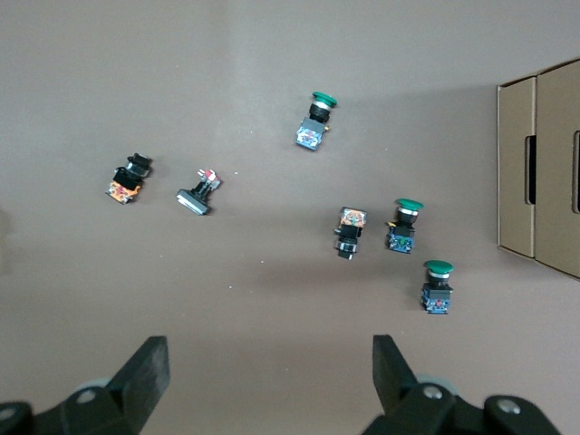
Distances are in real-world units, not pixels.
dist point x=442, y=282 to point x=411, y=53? I get 34.3 cm.
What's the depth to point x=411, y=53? 50.7 cm, roughly.
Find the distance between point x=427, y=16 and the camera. Close to 49.9 cm.
